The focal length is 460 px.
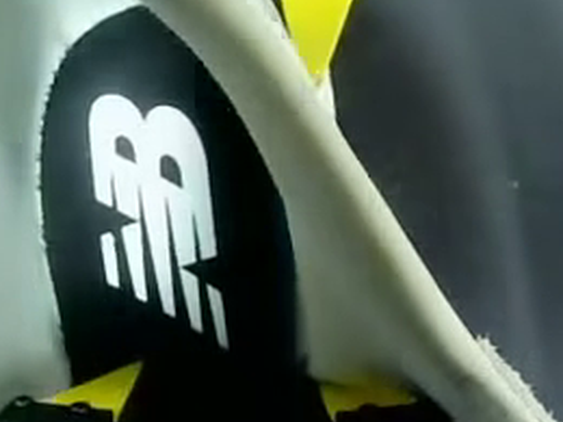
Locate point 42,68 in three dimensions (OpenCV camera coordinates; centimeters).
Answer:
(-6.6, -4.0, 11.0)

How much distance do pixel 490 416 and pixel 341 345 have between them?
4.0 cm

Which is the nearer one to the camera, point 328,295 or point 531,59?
point 328,295

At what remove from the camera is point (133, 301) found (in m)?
0.114

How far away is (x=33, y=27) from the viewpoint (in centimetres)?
10.4

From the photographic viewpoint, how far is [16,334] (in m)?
0.112

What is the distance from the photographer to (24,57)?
0.107m

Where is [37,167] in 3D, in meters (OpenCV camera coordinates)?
(-0.068, -0.012, 0.114)

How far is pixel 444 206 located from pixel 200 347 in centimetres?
7.9

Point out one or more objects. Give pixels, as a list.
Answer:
- black insole [167,245]

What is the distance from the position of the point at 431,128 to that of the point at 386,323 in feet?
0.202

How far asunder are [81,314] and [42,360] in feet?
0.064

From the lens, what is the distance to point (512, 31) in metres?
0.127

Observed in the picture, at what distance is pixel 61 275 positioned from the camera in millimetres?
114

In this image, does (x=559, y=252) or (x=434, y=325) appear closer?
(x=434, y=325)

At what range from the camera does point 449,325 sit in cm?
9.2

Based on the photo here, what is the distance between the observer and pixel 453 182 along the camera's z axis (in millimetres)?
128
